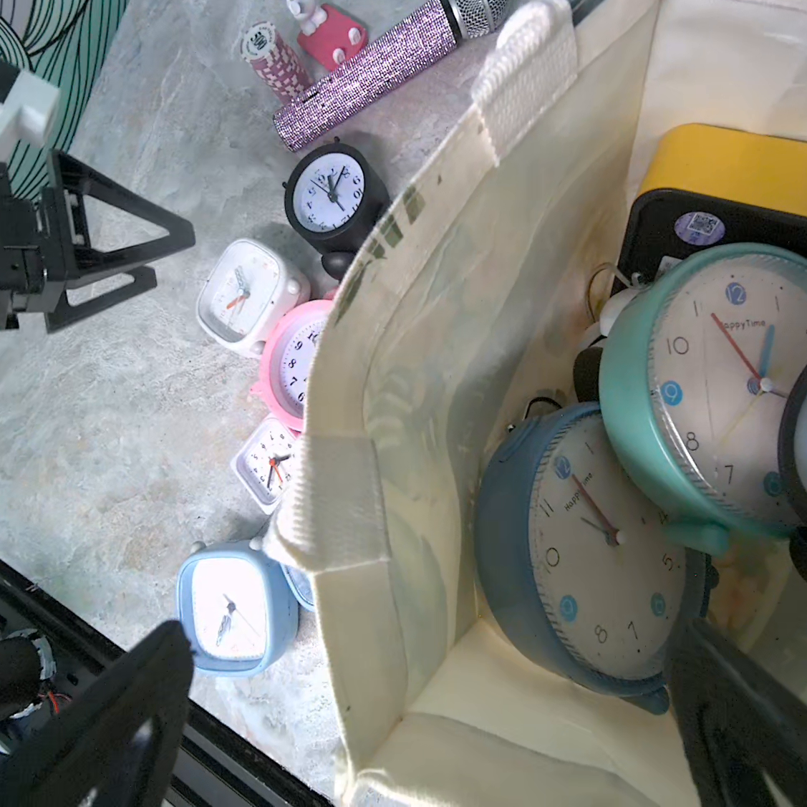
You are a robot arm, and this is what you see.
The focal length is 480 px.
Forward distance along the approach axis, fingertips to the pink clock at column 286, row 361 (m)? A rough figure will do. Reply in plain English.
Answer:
For the fingertips to be even with the pink clock at column 286, row 361, the arm must advance 0.32 meters.
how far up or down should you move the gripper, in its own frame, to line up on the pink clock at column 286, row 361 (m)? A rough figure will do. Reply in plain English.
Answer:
The gripper's vertical error to the pink clock at column 286, row 361, expressed in its own frame, is 0.09 meters down.
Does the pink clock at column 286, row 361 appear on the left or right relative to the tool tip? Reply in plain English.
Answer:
The side of the gripper that the pink clock at column 286, row 361 is on is the left.
